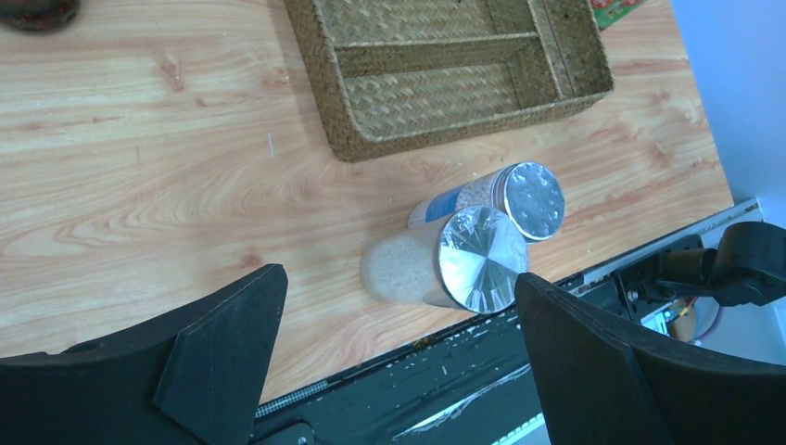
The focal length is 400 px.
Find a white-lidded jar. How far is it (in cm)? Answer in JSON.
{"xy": [451, 261], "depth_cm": 24.0}
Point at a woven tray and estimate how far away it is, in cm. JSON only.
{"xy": [435, 71], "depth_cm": 44.3}
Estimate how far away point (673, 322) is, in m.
0.553
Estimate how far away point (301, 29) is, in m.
0.360
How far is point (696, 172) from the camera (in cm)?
63.0
